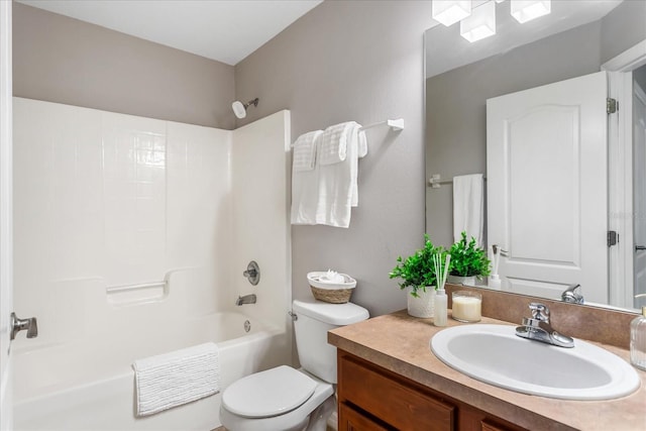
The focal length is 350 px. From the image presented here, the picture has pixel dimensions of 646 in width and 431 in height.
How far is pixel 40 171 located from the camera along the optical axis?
2166mm

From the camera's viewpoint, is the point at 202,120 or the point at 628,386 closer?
the point at 628,386

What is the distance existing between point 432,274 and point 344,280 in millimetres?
629

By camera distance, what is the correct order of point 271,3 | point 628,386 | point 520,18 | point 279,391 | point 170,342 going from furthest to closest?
point 170,342, point 271,3, point 279,391, point 520,18, point 628,386

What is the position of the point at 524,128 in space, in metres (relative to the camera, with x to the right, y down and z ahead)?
(0.74, -0.32, 1.28)

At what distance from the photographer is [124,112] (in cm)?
257

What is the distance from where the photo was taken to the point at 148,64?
2.67m

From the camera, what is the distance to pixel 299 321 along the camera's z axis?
6.16 ft

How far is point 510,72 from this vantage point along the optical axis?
1.34m

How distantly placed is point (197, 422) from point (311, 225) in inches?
49.5

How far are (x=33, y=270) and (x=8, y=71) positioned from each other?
1.70m

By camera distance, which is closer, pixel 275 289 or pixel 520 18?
pixel 520 18

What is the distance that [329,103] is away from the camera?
210cm

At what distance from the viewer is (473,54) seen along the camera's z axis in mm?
1462

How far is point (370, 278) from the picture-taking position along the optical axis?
6.03 feet

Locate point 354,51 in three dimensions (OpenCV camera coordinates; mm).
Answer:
(177, -910, 1938)

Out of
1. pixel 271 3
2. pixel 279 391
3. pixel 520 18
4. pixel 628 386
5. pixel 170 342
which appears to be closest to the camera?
pixel 628 386

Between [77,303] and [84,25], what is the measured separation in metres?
1.89

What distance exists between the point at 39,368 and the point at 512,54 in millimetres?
2942

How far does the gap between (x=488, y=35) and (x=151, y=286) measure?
258 centimetres

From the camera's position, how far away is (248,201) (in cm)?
275

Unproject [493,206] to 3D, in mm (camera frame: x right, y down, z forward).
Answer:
(676, -36, 1383)
